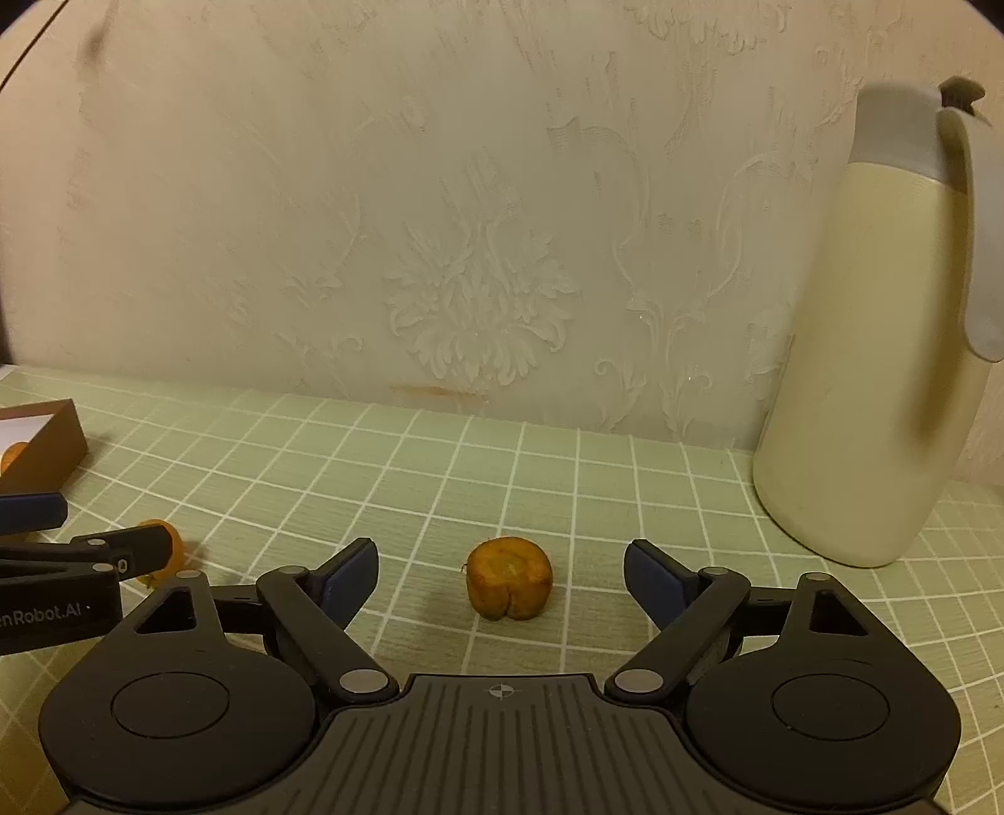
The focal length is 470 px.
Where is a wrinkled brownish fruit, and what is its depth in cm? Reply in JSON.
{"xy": [510, 575], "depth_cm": 18.6}
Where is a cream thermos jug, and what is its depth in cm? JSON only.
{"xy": [897, 340], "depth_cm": 16.0}
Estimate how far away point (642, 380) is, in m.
0.333
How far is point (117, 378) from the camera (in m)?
0.367
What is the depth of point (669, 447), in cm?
31.9
